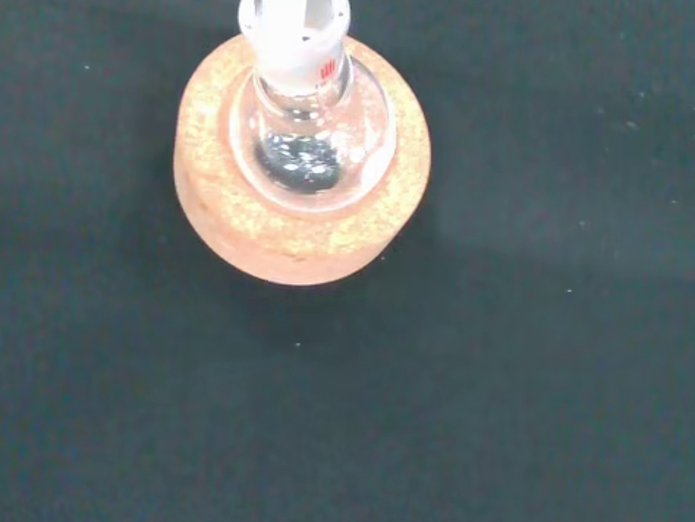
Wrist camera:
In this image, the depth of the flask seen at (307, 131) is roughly 26 cm.
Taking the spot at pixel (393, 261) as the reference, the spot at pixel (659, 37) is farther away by 6 cm.
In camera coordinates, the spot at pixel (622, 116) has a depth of 34 cm.
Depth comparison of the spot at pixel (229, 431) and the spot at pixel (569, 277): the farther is the spot at pixel (569, 277).
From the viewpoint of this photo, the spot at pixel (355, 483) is 27 cm away.
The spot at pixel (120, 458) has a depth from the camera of 26 cm.
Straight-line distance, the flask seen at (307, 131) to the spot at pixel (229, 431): 9 cm.
